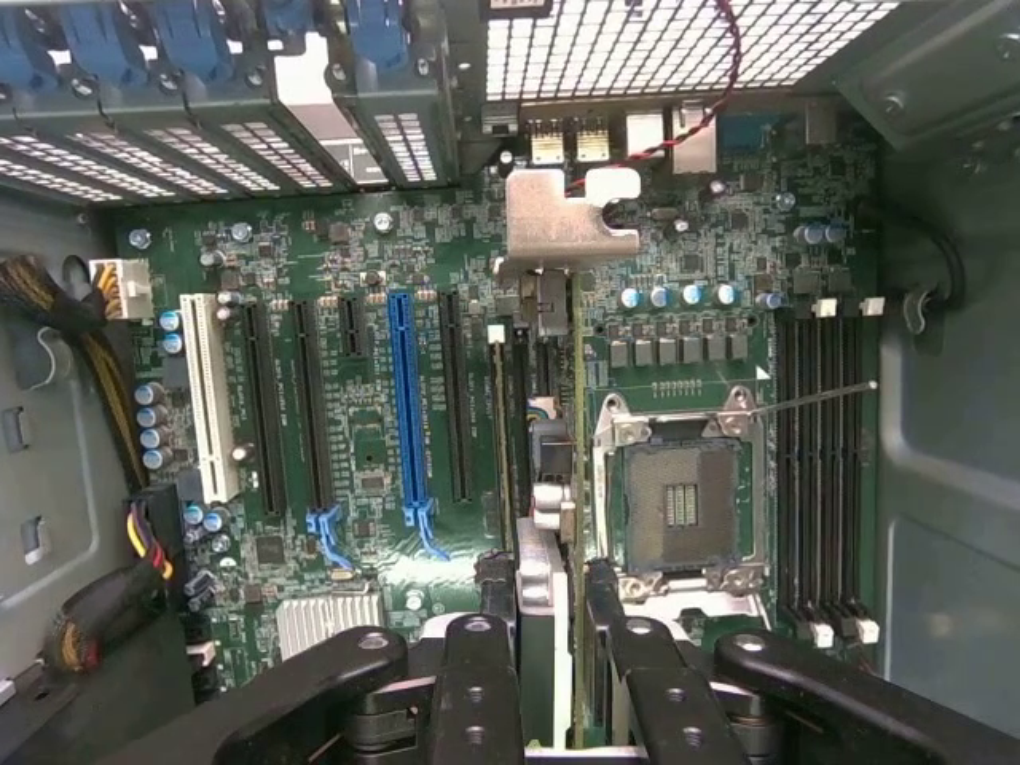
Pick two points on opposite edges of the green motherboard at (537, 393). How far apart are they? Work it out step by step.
True size: about 31.5 cm
Endpoints: (159, 451), (876, 342)
Size in pixels = sqrt((876 - 159)^2 + (451 - 342)^2) = 725 px
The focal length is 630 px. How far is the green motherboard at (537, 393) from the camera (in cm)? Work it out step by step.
Distance = focal length * true size / size in pixels = 630 * 31.5 / 725 = 27.4 cm
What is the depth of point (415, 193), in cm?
26.1
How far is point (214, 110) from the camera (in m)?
0.154
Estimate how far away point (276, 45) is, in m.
0.151
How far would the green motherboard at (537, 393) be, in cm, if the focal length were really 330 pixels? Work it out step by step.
Distance = focal length * true size / size in pixels = 330 * 31.5 / 725 = 14.3 cm
